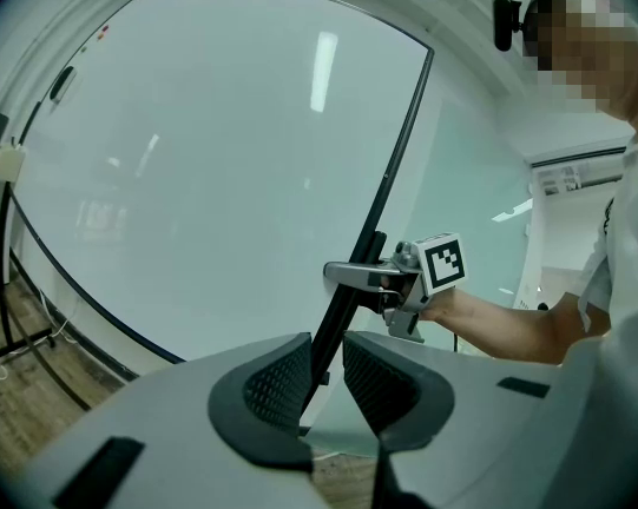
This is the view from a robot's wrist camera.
Point 336,341 — depth?
25.8cm
How far is point 229,344 from where the picture was taken?
23.9cm
What is the direct line distance between point 303,249 and the post at pixel 401,138? Don't guess: give 'absent' if it isn't shown.
26.4cm
